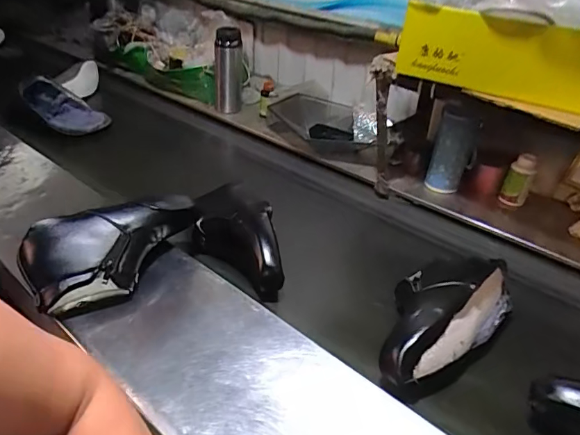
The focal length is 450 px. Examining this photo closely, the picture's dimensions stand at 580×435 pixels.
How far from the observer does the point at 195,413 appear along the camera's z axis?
535 millimetres

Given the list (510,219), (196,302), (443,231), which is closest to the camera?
(196,302)

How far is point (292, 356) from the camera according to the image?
0.61 meters

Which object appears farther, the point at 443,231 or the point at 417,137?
the point at 417,137

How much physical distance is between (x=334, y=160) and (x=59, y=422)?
93.8cm

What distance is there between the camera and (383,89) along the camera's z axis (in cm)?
92.6

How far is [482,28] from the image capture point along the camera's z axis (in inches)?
28.11

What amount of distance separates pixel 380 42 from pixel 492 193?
456mm

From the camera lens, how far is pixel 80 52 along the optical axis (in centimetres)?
151.0

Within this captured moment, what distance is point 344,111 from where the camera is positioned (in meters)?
1.27

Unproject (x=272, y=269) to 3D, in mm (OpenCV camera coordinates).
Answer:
(-29, 84, 739)

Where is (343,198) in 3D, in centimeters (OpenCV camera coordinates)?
(11.9, -4.3, 103.7)

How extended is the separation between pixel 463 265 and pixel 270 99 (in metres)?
0.76

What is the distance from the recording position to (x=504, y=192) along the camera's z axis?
1.02 meters

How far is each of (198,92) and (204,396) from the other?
0.96 metres

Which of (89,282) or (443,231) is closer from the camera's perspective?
(89,282)

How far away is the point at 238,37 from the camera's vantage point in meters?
1.31

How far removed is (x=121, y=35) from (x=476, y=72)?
1029 millimetres

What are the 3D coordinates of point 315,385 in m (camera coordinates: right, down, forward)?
(0.032, 0.212, 0.578)

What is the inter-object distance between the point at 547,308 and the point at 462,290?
0.700 feet

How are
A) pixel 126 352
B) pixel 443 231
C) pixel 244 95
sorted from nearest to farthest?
1. pixel 126 352
2. pixel 443 231
3. pixel 244 95

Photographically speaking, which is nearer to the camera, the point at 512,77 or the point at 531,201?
the point at 512,77

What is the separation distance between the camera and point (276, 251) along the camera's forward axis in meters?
0.73
